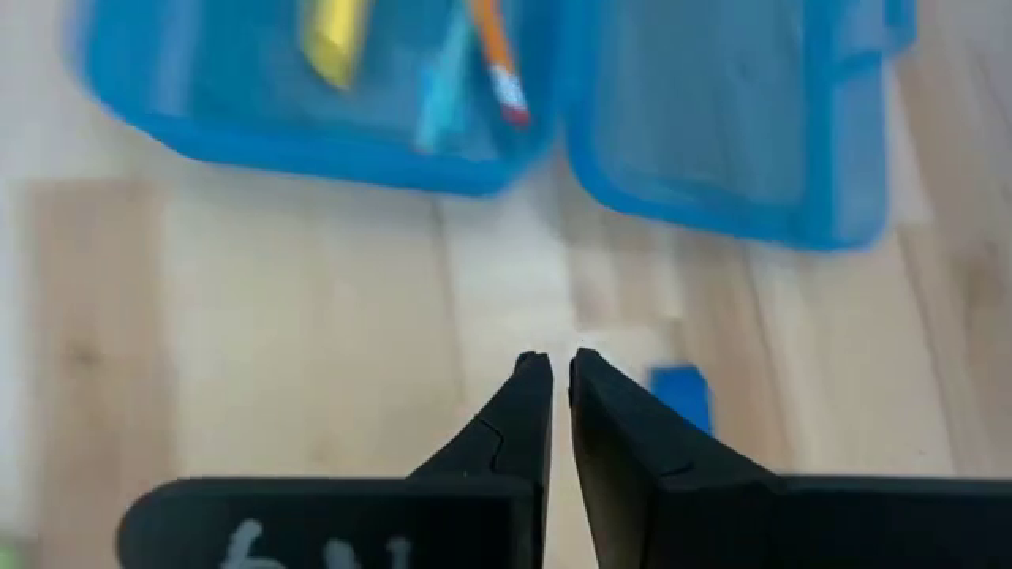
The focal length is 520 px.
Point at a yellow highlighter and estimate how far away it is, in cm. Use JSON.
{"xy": [332, 41], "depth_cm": 18.2}
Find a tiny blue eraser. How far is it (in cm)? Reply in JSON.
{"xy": [680, 388], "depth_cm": 19.2}
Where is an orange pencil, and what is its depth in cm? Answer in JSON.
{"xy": [508, 87], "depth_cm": 19.0}
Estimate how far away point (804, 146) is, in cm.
22.6
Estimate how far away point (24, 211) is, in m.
0.166
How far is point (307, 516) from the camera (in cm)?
3.5
